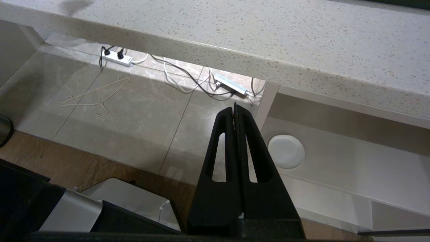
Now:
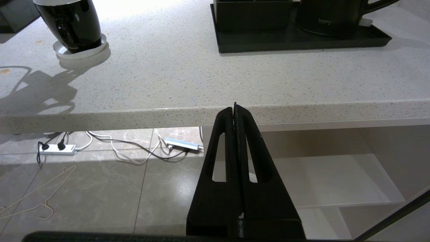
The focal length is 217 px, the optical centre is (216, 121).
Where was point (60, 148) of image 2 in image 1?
[119, 57]
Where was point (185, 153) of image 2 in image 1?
[231, 94]
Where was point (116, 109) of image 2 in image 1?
[180, 38]
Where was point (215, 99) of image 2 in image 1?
[294, 54]
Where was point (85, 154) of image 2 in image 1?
[139, 68]
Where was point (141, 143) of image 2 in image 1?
[192, 72]
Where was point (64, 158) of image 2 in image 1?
[121, 67]
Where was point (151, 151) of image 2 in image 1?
[199, 83]
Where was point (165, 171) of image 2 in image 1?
[207, 106]
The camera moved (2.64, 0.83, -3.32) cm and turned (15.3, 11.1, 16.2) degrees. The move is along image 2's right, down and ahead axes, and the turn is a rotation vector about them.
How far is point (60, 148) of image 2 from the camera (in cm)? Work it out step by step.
In image 1: (119, 57)
Lens distortion: small
With the camera's turn undone = (119, 57) rotated by (-15.3, -11.1, -16.2) degrees = (59, 150)
Disparity in y = 150 - 148 = 2 px, too small to triangulate
Depth: about 137.6 cm
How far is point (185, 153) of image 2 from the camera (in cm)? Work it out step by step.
In image 1: (231, 94)
Lens distortion: small
With the camera's turn undone = (231, 94) rotated by (-15.3, -11.1, -16.2) degrees = (189, 155)
Disparity in x = 189 - 185 = 4 px, too small to triangulate
Depth: about 136.0 cm
